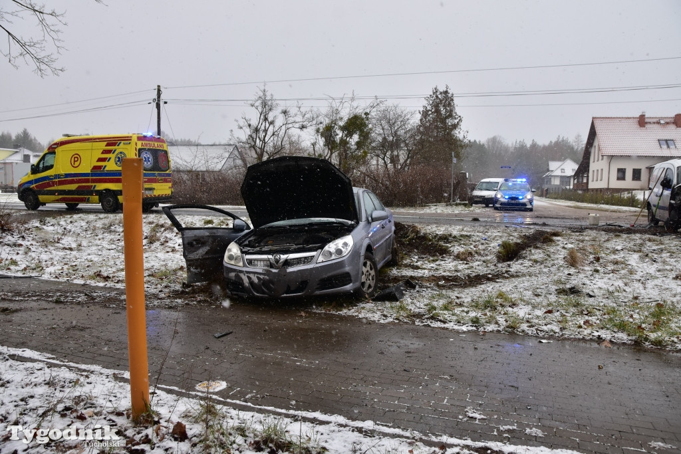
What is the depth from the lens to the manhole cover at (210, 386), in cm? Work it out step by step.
Edge pixels: (195, 387), (226, 386)
Real size parallel to the image plane ≈ 24.2 cm
Size in the image = √((226 - 195)² + (387 - 386)²) = 31 px
Focal length ≈ 470 px
Depth = focal length · real size / size in the image = 470 · 24.2 / 31 = 366.9 cm
